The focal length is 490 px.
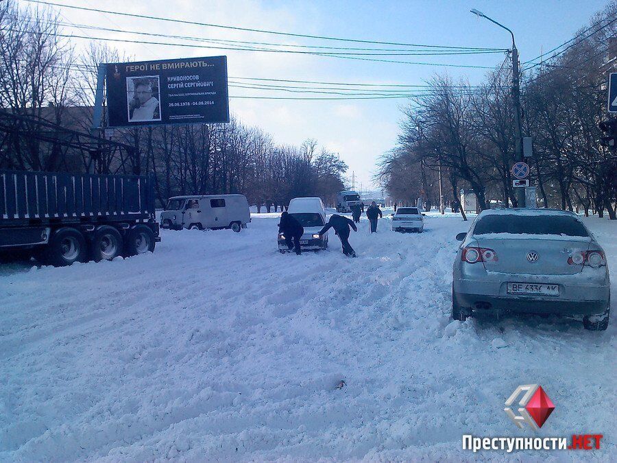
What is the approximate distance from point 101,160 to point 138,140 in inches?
696

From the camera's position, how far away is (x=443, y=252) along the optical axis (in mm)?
16812

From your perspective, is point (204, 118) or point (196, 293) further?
point (204, 118)

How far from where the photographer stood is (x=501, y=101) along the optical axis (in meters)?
32.3

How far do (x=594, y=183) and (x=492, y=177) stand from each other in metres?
7.30

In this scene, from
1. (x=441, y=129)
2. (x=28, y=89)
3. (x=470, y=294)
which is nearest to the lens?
(x=470, y=294)

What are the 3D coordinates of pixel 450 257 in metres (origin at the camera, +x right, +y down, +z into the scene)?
(4.38, 0.80, 15.09)

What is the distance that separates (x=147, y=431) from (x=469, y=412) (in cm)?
267

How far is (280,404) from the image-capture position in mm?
4332

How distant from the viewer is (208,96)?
20.7m

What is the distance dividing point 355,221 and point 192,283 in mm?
26171

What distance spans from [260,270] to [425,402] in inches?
341

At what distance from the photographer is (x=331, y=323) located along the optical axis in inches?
280

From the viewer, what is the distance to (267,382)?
486cm

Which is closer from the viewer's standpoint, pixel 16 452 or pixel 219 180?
pixel 16 452

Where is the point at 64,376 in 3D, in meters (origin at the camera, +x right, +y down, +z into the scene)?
(-2.56, 1.53, 5.14)

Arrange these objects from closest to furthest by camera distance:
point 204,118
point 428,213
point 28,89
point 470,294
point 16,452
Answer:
point 16,452 < point 470,294 < point 204,118 < point 28,89 < point 428,213

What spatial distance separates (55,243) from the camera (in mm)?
12992

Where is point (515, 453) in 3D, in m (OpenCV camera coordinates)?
(1.50, 1.62, 3.56)

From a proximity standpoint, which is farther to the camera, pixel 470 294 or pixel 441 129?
pixel 441 129

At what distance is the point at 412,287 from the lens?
31.8 feet

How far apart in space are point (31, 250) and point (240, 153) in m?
48.5

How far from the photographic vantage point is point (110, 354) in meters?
5.78
